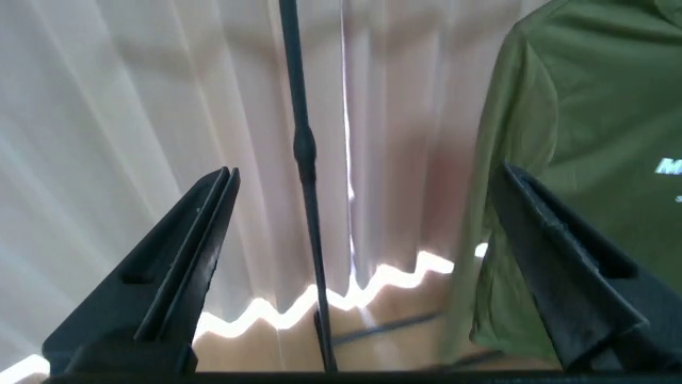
estimated 3D distance, the point at <225, 302> to the point at <70, 225>	45.9 cm.
the point at <345, 36> depth (from camera)	59.2 cm.
estimated depth of the point at <225, 302>	102.7 cm.
the point at <139, 76> camera range	57.1 cm.
the point at <139, 76> → the point at <346, 365> length	91.5 cm.
